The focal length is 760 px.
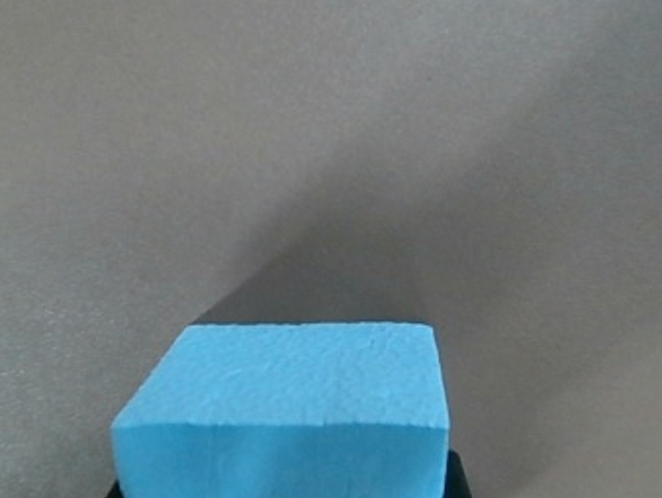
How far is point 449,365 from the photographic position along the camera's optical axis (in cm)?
18.8

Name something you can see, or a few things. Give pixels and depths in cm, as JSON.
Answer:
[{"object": "blue block", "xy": [286, 473], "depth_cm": 13.1}]

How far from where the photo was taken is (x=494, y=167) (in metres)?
0.178

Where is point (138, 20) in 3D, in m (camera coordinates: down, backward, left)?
(-0.054, -0.176, 0.045)

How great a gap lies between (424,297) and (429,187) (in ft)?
0.088

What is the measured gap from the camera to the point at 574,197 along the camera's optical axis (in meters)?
0.178

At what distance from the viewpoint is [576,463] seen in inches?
7.52

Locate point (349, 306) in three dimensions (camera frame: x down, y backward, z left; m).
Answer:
(0.014, -0.187, -0.005)

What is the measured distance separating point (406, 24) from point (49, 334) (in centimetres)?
11.6

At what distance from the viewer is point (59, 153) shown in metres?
0.183

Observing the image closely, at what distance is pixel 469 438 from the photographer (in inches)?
7.53

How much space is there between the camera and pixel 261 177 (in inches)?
7.15

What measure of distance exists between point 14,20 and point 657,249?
162 mm

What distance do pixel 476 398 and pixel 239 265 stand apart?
6.7cm

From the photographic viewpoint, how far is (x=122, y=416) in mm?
135
